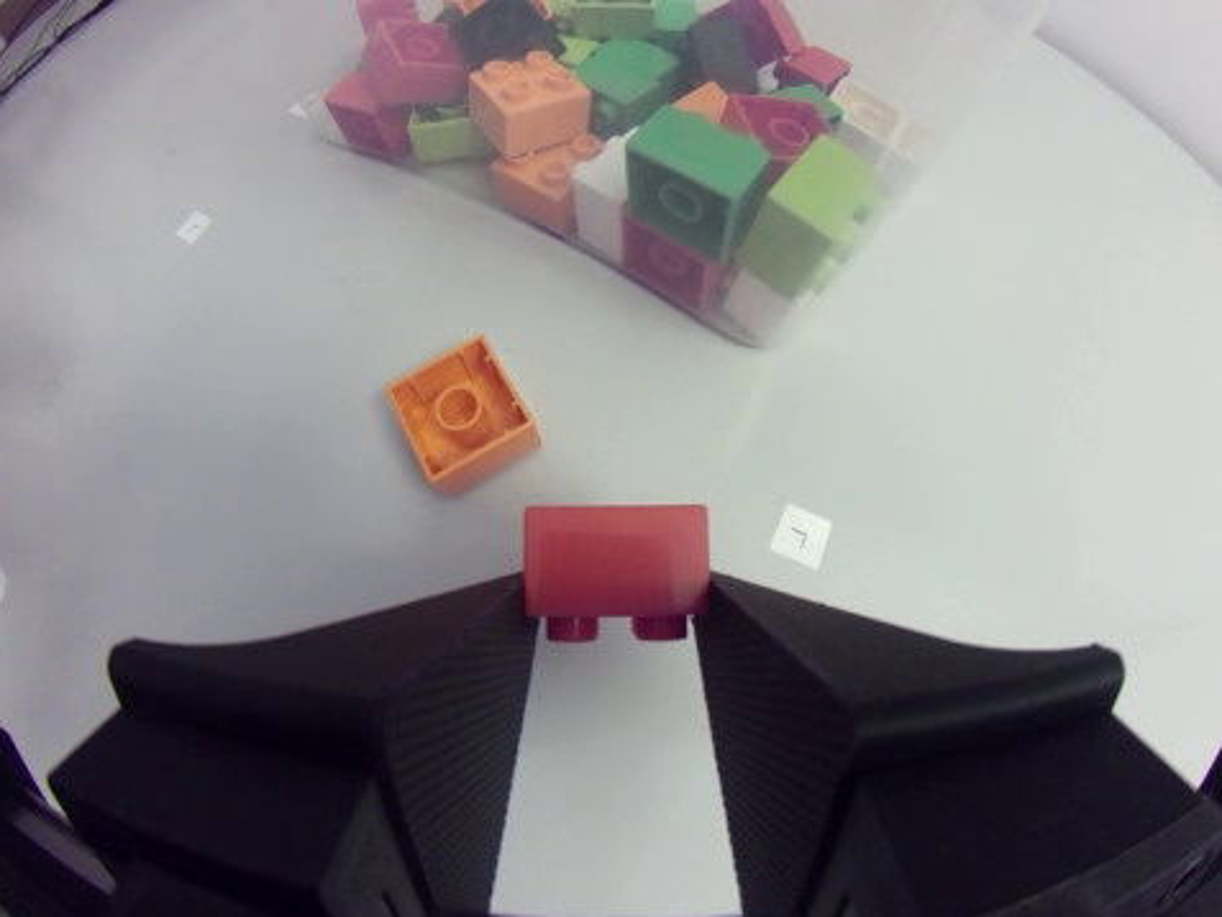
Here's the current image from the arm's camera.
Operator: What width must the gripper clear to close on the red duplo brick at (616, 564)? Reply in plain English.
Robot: 0.019m
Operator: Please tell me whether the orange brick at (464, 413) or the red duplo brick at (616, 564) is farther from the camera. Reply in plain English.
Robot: It would be the orange brick.
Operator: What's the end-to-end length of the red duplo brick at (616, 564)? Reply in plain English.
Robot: Looks like 0.030m.
